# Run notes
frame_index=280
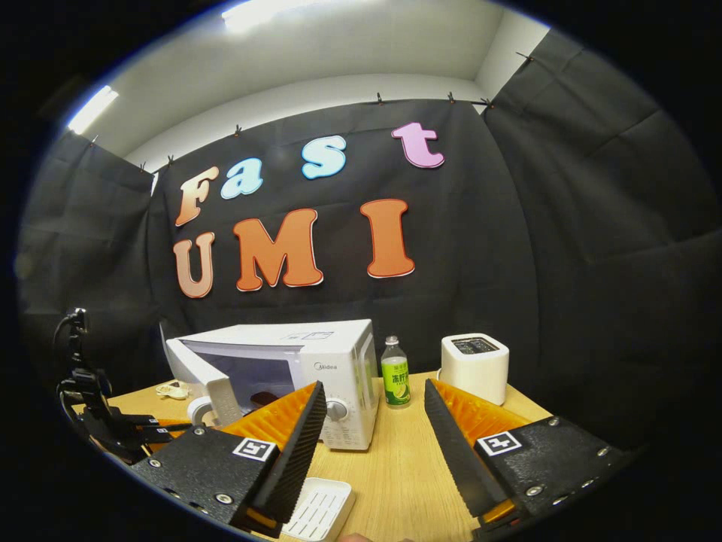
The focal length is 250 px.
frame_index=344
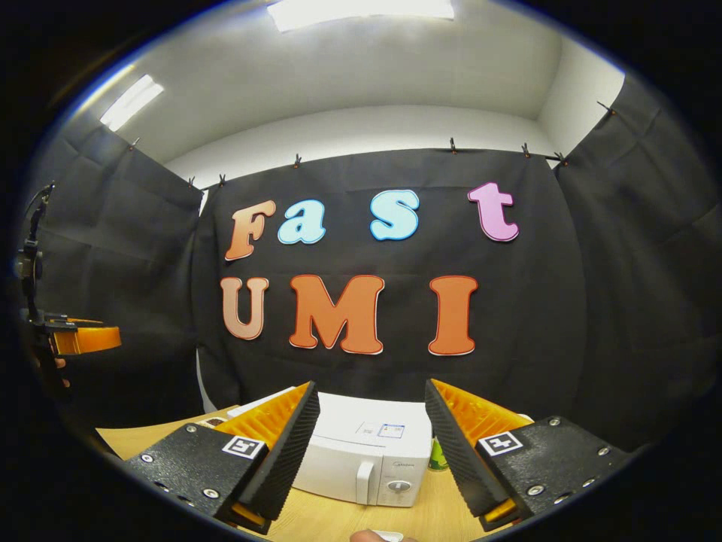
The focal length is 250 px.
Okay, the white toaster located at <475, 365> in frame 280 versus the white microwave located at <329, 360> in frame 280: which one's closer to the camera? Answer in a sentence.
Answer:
The white toaster located at <475, 365> in frame 280 and the white microwave located at <329, 360> in frame 280 differ in depth, and the closer of them is the white microwave.
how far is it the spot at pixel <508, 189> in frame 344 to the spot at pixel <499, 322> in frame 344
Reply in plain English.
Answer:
Straight-line distance, the spot at pixel <508, 189> in frame 344 to the spot at pixel <499, 322> in frame 344: 59 centimetres.
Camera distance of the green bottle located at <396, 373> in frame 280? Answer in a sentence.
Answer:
The camera depth at the green bottle located at <396, 373> in frame 280 is 49 centimetres.
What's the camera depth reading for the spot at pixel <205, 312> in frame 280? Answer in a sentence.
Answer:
The estimated depth of the spot at pixel <205, 312> in frame 280 from the camera is 86 centimetres.
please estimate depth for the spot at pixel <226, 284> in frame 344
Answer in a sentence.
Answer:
Along the camera's viewing axis, the spot at pixel <226, 284> in frame 344 is 95 centimetres out.
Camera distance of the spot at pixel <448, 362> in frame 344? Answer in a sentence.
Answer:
In camera coordinates, the spot at pixel <448, 362> in frame 344 has a depth of 69 centimetres.
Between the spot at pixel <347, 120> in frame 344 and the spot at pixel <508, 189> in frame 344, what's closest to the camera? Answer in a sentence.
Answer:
Looking at the spot at pixel <347, 120> in frame 344 and the spot at pixel <508, 189> in frame 344, what sits nearer the lens is the spot at pixel <508, 189> in frame 344.
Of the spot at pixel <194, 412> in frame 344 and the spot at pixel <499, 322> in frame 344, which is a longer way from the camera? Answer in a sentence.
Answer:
Of the spot at pixel <194, 412> in frame 344 and the spot at pixel <499, 322> in frame 344, the one with the larger depth is the spot at pixel <194, 412> in frame 344.
